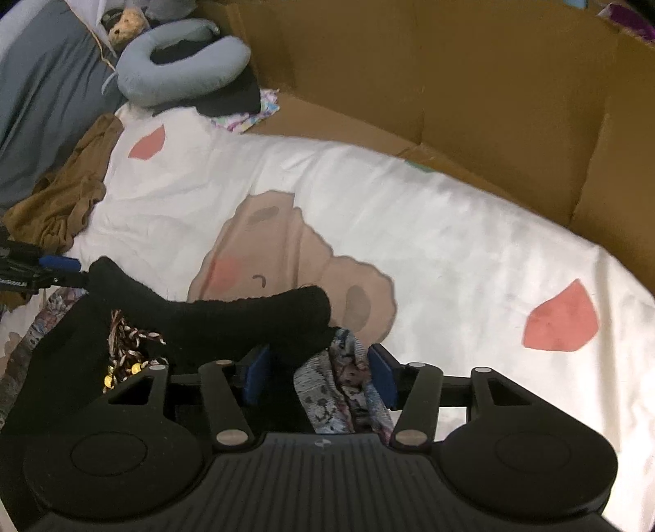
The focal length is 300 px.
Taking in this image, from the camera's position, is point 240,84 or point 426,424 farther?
point 240,84

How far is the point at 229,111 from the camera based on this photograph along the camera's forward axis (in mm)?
458

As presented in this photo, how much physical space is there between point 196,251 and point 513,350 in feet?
0.987

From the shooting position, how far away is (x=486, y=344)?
191 millimetres

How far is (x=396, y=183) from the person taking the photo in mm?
297

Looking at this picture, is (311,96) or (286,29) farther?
(311,96)

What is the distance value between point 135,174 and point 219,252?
0.865 feet

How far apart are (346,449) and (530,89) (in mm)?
298

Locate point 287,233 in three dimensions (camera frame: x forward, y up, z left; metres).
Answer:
(0.282, 0.042, 0.037)

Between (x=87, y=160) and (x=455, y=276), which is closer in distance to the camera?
(x=455, y=276)

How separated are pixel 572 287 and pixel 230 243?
0.316 meters

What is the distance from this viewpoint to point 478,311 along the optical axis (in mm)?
206

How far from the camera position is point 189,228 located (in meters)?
0.320

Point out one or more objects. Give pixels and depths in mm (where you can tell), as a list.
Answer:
- white sheet (409,229): 260 mm
- black garment (229,323)

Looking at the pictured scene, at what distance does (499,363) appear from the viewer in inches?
7.12

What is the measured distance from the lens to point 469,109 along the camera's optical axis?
0.858ft

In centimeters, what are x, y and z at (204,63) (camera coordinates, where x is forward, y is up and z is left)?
(40.7, 38.1, 21.6)

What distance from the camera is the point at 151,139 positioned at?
1.314ft
